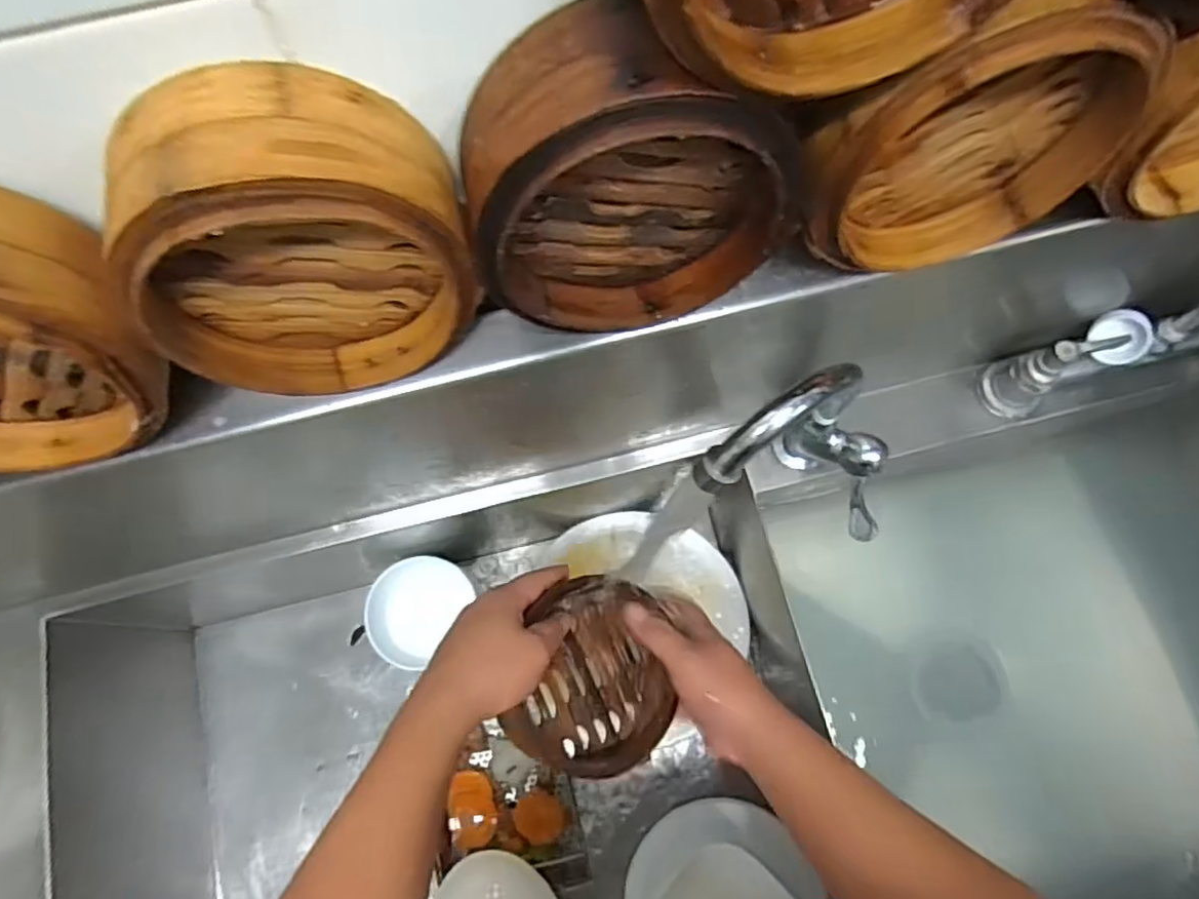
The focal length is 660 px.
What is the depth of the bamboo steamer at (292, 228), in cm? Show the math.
Edges: (104, 228), (465, 228)
Physical size ≈ 16.0 cm
Size in the image = 465 − 104 = 361 px
Distance from the camera = focal length × physical size ÷ size in the image = 660 × 16.0 ÷ 361 = 29.3 cm
